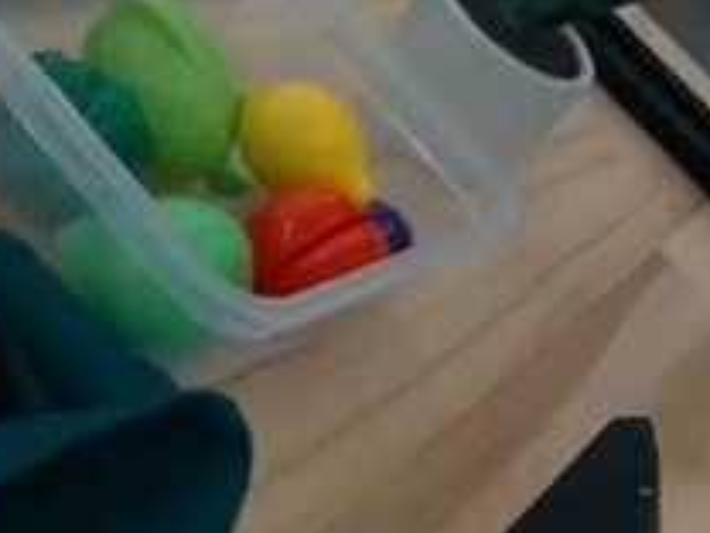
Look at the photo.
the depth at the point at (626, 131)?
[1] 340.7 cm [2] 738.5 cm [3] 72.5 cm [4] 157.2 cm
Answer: [3]
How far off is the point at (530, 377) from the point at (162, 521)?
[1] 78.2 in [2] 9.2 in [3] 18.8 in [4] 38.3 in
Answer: [2]
